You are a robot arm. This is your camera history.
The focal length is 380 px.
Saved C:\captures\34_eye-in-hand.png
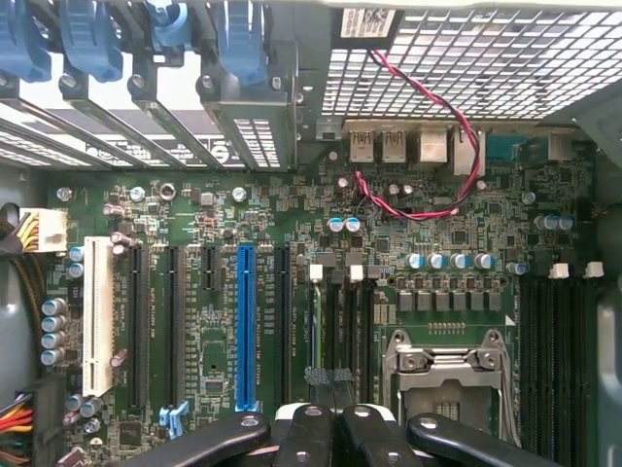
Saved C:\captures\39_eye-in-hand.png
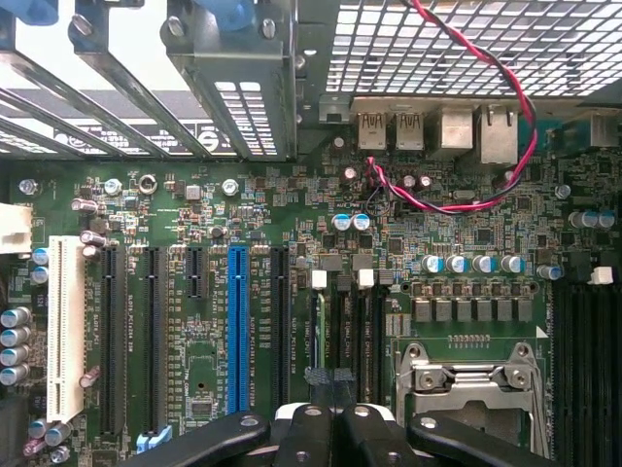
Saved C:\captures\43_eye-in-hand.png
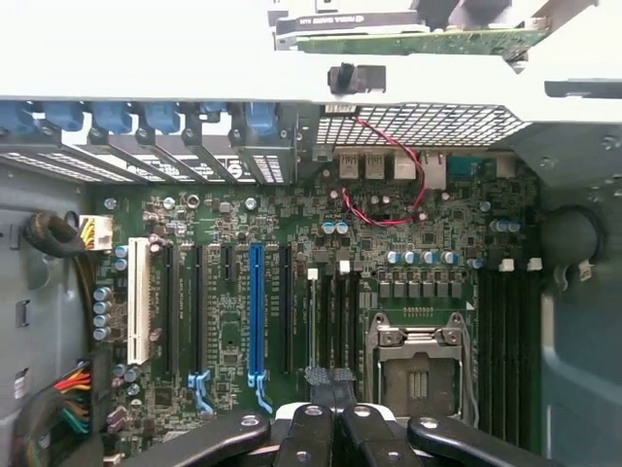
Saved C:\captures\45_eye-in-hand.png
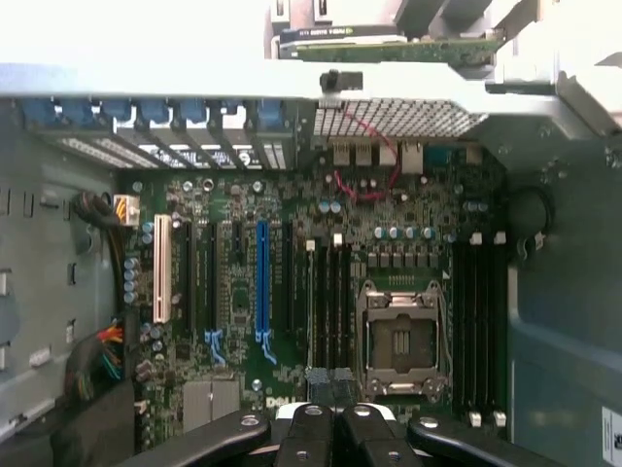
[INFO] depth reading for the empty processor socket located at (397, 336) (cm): 32.4
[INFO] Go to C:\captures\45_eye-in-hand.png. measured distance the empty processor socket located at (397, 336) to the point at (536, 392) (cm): 11.1
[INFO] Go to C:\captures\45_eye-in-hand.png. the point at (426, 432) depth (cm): 8.8
